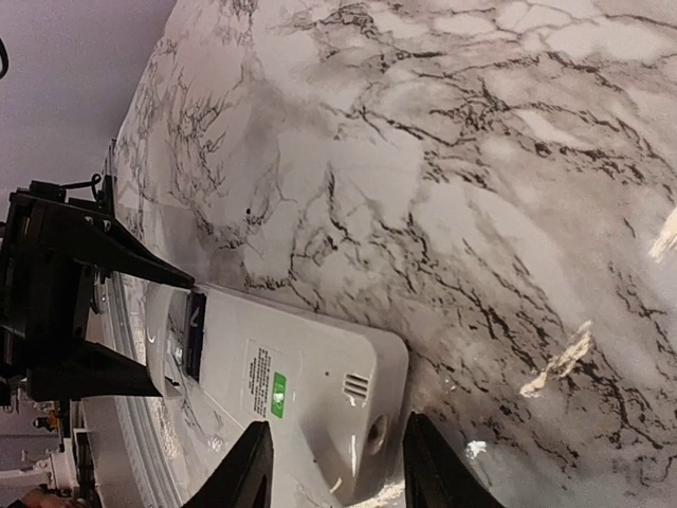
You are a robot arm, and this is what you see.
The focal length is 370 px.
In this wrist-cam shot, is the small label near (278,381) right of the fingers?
no
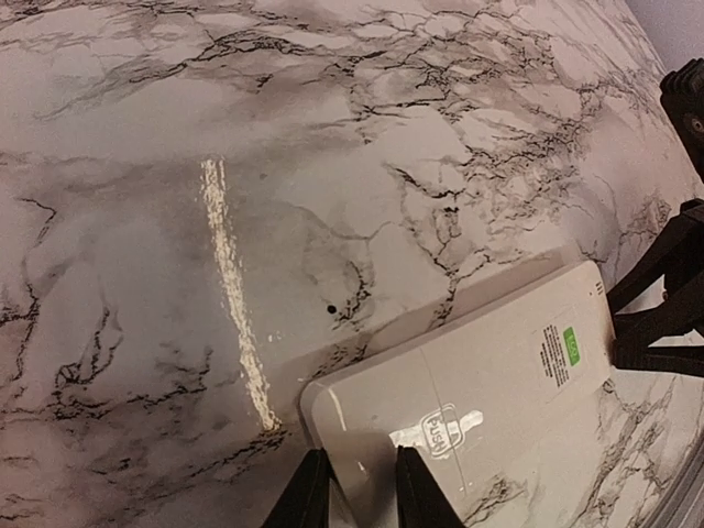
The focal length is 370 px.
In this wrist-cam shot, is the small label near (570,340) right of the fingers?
yes
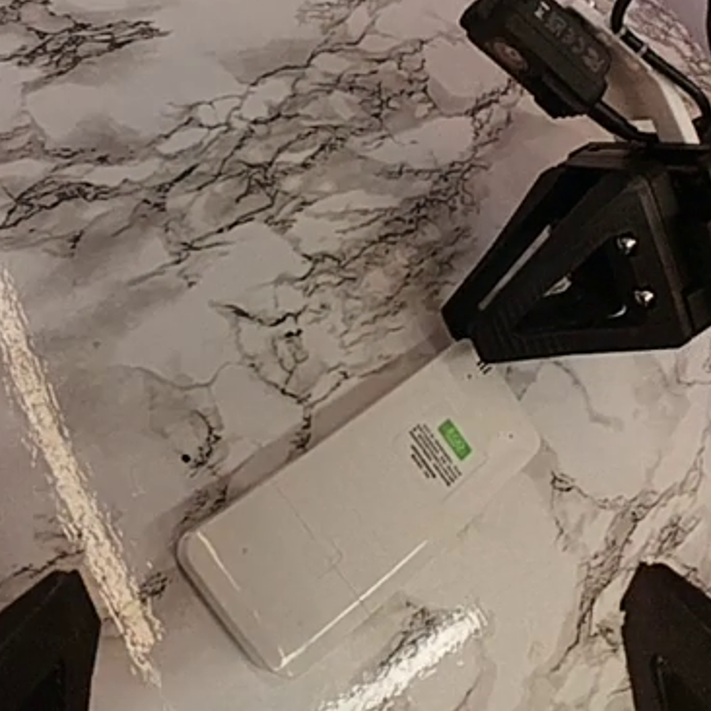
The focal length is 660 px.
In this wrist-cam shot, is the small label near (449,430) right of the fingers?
yes
